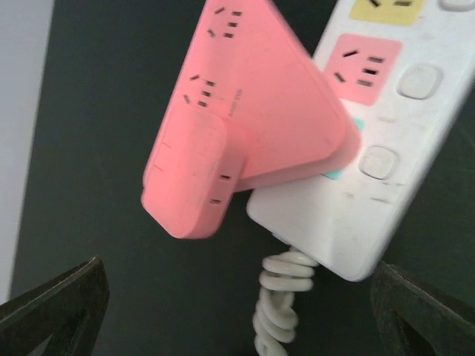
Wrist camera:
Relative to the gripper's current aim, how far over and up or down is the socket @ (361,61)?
Right by 2.5 inches; up by 2.4 inches
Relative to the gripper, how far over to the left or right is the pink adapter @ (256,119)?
Right by 0.3 inches
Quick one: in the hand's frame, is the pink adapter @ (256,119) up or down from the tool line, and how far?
Up by 1.4 inches
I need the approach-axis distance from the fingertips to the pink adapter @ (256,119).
Roughly 3.0 inches
